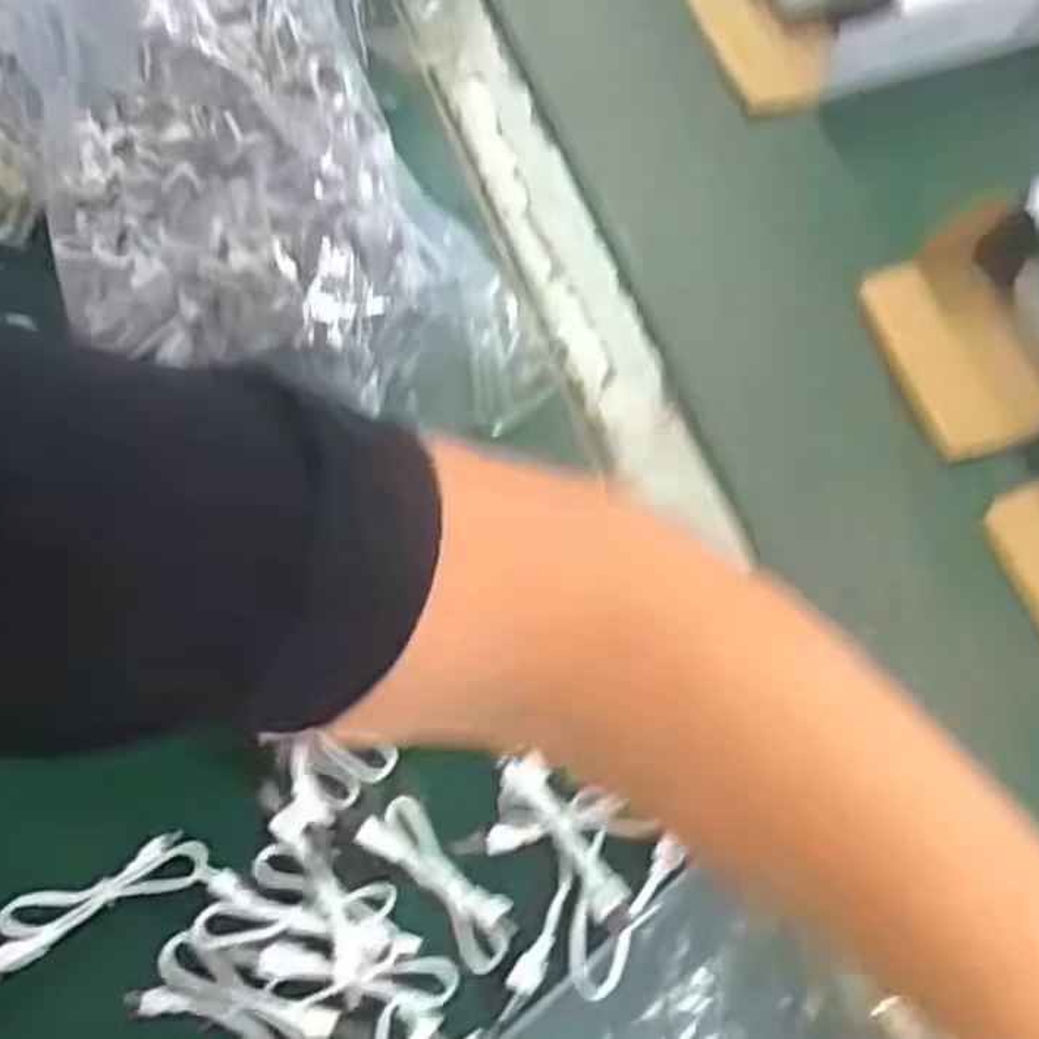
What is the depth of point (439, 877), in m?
0.328
